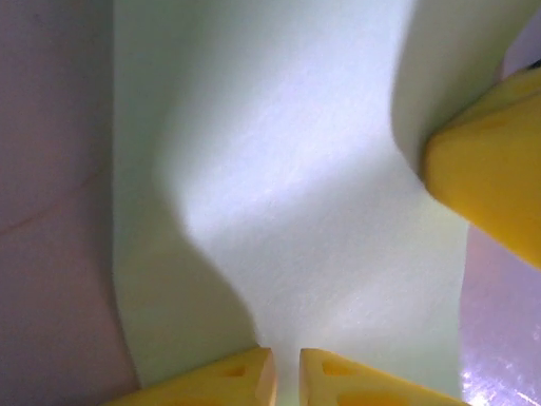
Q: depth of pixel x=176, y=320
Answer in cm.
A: 7.4 cm
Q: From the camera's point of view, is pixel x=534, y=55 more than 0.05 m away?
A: yes
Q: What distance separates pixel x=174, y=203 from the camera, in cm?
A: 6.7 cm
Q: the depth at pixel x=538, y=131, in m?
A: 0.076 m
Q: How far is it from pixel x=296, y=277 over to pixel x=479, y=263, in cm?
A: 7.6 cm
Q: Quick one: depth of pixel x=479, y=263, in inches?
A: 5.2 in
